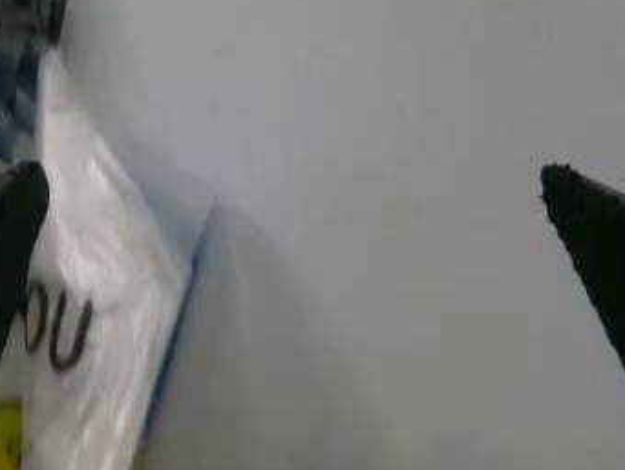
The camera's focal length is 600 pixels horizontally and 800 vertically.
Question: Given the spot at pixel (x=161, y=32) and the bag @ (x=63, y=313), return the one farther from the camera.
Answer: spot at pixel (x=161, y=32)

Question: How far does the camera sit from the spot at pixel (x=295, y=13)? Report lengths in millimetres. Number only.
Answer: 345

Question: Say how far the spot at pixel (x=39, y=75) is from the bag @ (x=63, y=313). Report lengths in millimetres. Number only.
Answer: 115

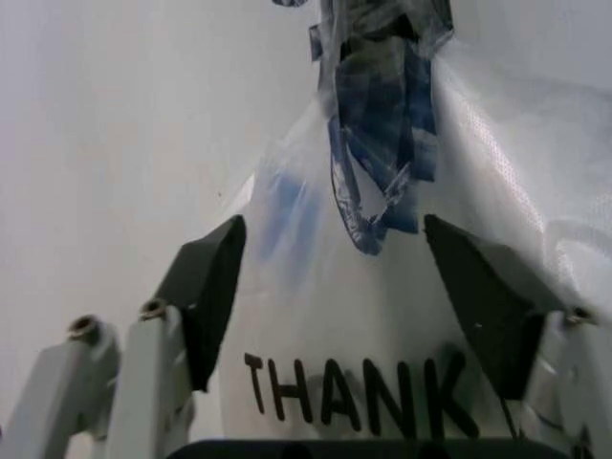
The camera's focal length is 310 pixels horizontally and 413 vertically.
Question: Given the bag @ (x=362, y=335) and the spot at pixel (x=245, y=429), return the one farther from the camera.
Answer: spot at pixel (x=245, y=429)

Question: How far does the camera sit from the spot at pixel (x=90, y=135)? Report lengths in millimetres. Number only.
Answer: 295

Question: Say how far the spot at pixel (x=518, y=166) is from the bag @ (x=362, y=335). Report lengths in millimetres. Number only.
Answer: 90

